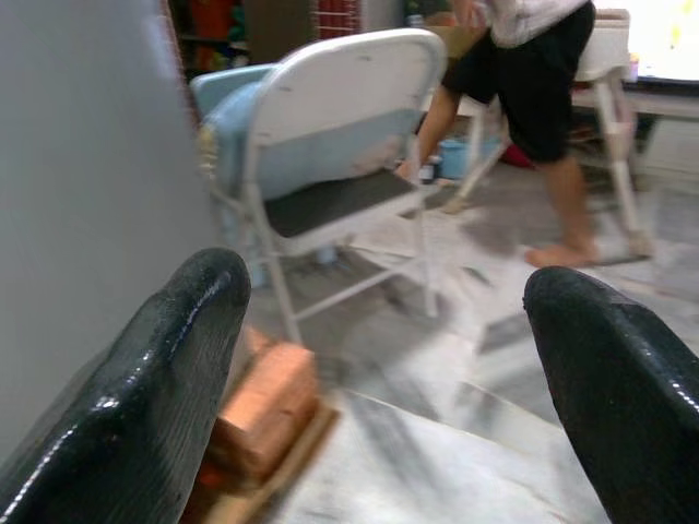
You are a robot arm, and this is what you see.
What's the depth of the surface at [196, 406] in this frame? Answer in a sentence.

The camera is 0.074 m from the surface at [196, 406].

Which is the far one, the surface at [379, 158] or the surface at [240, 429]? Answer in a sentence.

It's the surface at [379, 158].

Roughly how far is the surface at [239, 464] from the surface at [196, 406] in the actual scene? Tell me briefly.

Estimated: 0.874 m.

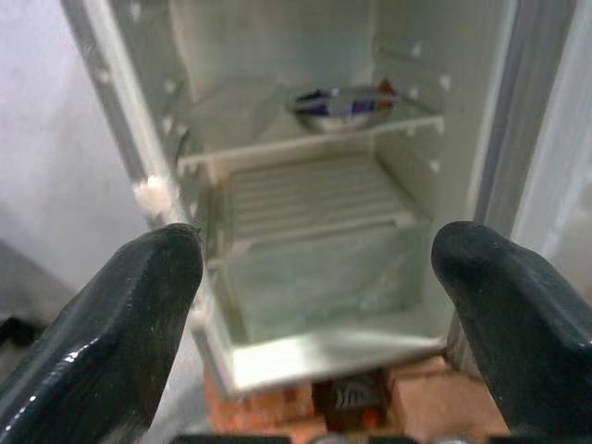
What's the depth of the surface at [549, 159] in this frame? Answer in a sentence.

The camera is 0.384 m from the surface at [549, 159].

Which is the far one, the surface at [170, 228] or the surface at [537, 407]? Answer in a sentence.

It's the surface at [170, 228].

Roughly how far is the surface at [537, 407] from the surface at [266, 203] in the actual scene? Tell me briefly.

Estimated: 0.624 m.

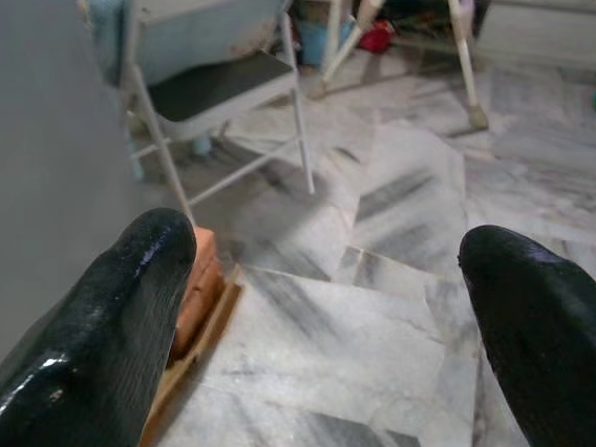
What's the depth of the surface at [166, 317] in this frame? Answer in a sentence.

The camera is 0.084 m from the surface at [166, 317].

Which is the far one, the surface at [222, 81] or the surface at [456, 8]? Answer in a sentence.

It's the surface at [456, 8].

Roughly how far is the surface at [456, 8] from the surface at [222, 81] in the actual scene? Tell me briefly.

Estimated: 0.945 m.

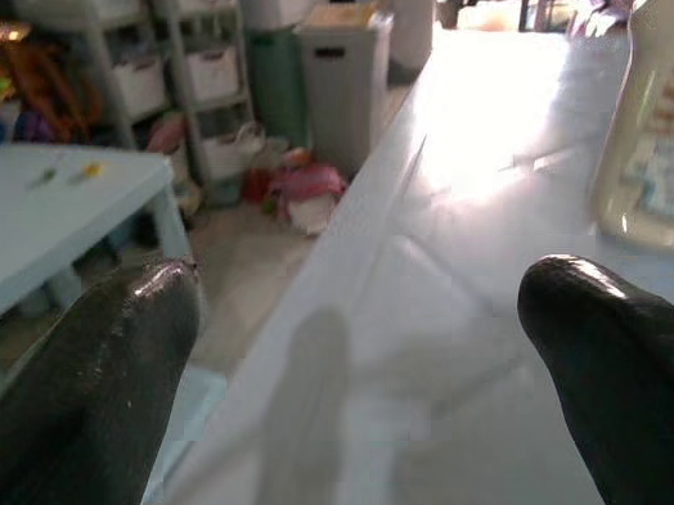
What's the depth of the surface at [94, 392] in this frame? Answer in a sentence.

The camera is 0.061 m from the surface at [94, 392].

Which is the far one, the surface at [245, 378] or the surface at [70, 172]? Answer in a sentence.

It's the surface at [70, 172].

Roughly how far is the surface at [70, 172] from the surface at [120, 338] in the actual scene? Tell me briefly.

Estimated: 1.096 m.

